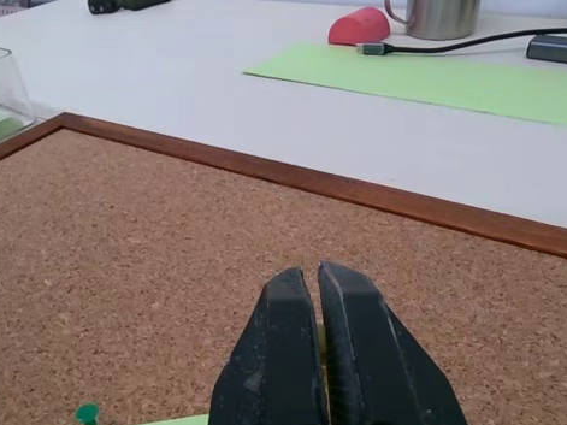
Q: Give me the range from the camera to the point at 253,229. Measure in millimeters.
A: 219
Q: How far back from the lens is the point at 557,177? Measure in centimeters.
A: 26.3
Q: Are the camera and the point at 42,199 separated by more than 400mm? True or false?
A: false
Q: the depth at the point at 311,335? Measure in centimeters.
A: 7.0
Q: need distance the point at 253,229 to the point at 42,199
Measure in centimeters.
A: 12.4
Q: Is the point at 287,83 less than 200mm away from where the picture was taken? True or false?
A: false
